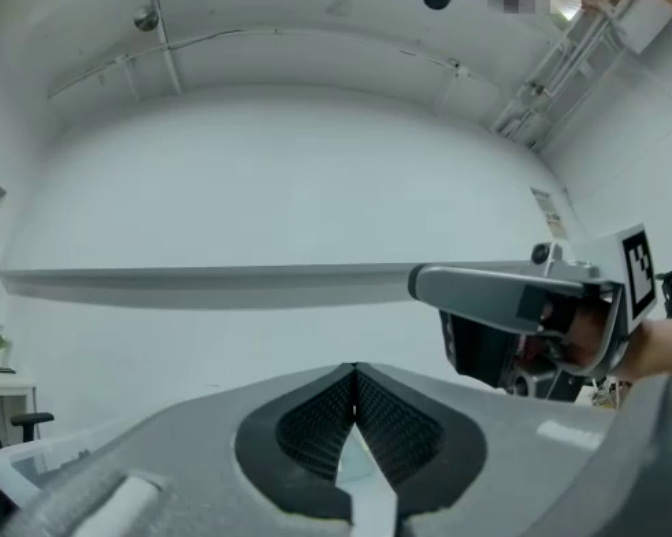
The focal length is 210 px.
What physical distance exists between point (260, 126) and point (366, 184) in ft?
2.675

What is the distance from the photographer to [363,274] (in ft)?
3.434

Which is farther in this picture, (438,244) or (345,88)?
(345,88)

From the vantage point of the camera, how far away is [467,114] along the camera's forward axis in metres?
1.585

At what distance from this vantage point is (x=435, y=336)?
0.980 meters

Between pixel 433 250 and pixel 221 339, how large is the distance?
113.1 centimetres

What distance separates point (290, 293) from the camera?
991mm

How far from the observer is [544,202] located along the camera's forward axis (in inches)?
56.45

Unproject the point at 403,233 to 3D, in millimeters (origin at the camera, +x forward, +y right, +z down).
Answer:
(1012, 343, -180)

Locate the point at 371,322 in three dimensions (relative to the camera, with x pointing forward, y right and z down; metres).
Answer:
(0.978, 0.170, 0.265)

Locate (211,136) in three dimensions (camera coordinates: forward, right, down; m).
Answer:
(1.105, -0.824, -0.840)

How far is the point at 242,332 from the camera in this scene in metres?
0.907

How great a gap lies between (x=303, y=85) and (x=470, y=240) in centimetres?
181.4

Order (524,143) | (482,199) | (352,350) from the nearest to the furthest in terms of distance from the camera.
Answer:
(352,350) < (482,199) < (524,143)

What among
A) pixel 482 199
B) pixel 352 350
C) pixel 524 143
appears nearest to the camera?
pixel 352 350

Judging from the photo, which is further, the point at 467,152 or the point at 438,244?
the point at 467,152

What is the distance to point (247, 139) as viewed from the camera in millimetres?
1119

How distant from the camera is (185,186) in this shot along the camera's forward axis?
966mm

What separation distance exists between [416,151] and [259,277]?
4.315 feet

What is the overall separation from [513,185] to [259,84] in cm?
239.9

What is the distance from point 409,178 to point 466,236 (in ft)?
1.619

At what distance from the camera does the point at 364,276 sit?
1.057m

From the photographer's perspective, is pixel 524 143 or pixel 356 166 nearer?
pixel 356 166
